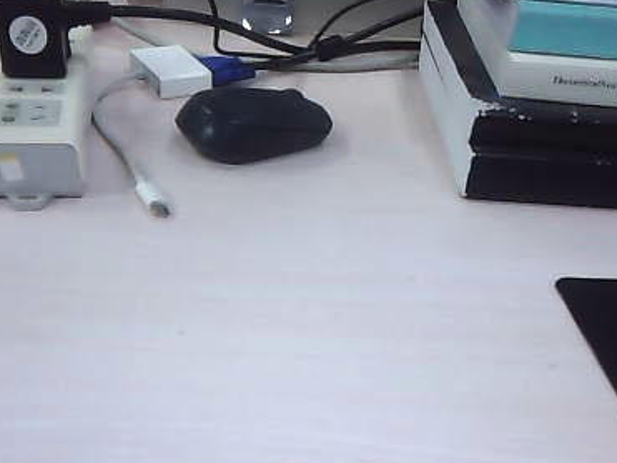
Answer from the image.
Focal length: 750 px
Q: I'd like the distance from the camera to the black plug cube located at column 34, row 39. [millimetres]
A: about 437mm
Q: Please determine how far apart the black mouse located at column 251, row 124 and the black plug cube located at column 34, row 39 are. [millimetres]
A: about 131mm
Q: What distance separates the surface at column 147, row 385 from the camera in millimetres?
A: about 290mm
